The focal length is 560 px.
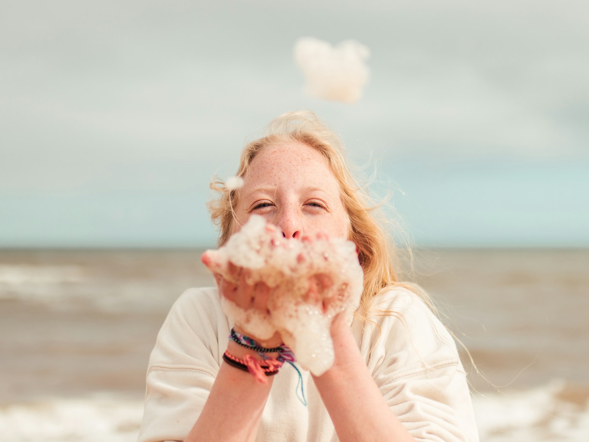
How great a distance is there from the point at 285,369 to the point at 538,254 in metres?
51.1

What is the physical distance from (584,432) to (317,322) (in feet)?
15.9

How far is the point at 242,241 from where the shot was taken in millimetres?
1452

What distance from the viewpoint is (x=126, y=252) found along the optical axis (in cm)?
4654

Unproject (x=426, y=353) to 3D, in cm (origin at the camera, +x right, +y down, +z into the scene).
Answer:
(51, 51, 216)

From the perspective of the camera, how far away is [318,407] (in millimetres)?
2181

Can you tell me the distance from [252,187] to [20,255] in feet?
127

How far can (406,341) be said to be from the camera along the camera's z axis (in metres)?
2.16

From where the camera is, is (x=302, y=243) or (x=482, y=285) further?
(x=482, y=285)

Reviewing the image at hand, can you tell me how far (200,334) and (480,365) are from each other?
6281mm

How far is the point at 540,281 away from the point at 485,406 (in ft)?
44.6

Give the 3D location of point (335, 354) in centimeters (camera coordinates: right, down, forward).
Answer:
(12, 38, 160)

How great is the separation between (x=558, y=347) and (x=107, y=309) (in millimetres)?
9328

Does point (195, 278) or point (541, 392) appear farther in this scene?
point (195, 278)

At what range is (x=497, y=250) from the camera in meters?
60.8

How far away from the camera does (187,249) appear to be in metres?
59.9

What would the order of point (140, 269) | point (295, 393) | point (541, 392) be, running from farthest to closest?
1. point (140, 269)
2. point (541, 392)
3. point (295, 393)

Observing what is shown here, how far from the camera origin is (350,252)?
1.53 m

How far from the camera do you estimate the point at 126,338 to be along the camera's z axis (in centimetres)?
956

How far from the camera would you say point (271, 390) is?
221cm

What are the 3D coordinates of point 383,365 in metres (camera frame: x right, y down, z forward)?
(0.34, 0.56, 2.15)

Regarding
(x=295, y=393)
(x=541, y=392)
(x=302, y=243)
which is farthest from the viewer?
(x=541, y=392)

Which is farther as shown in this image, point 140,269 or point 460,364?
point 140,269
